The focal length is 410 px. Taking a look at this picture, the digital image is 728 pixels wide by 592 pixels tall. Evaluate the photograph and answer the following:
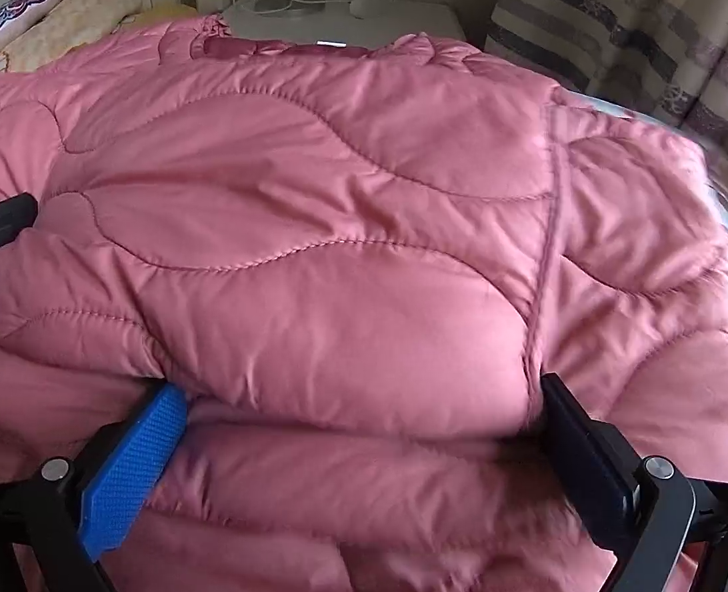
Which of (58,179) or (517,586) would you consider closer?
(517,586)

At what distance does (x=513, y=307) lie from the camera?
0.351ft

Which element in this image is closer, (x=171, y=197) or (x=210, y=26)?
(x=171, y=197)

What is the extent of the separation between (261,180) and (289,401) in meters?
0.061

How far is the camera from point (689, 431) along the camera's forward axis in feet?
0.302

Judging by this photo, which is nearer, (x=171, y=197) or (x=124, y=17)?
(x=171, y=197)

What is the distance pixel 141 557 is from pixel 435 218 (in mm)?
119

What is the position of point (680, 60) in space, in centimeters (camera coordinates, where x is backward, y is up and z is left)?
(-25.7, 21.9, -31.0)

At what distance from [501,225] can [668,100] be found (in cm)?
35.6

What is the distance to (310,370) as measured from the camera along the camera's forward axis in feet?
0.299

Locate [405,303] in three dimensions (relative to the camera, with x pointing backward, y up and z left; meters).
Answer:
(-0.098, -0.002, -0.010)

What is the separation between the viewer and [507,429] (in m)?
0.099

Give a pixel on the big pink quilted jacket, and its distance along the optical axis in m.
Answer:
[329,241], 0.105 m

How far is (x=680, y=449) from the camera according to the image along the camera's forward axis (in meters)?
0.088

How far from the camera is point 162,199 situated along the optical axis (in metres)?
0.110

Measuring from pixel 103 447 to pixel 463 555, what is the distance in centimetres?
8.6

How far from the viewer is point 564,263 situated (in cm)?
12.2

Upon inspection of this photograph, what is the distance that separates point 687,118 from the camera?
0.928 ft
